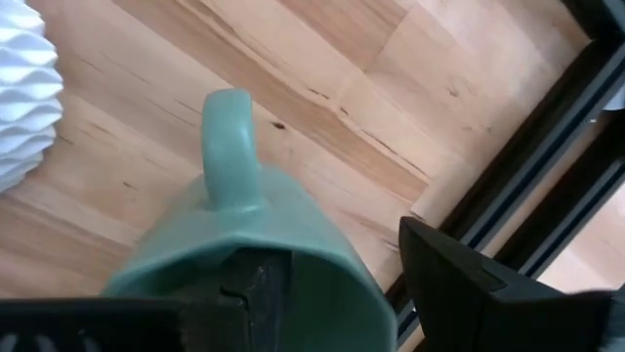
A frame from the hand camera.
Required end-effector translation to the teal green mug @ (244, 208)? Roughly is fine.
left by 3 cm / up by 2 cm / back by 1 cm
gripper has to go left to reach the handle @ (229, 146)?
yes
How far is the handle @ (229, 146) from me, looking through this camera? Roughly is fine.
8 cm
